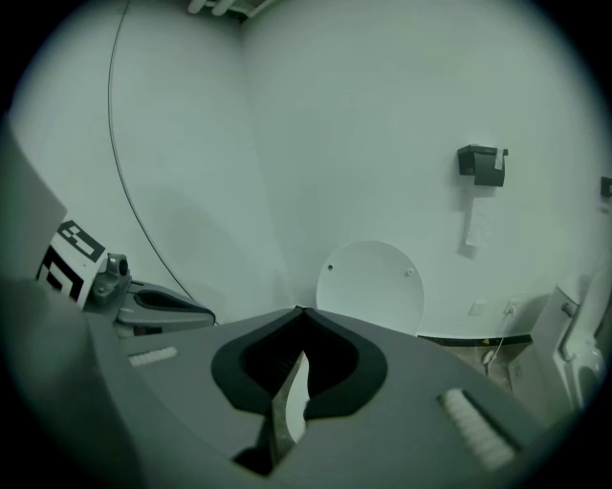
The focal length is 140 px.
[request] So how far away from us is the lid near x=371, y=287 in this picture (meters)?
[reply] Around 0.43 m
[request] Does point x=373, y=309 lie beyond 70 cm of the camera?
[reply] No
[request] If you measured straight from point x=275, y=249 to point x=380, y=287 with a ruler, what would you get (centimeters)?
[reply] Around 80 cm
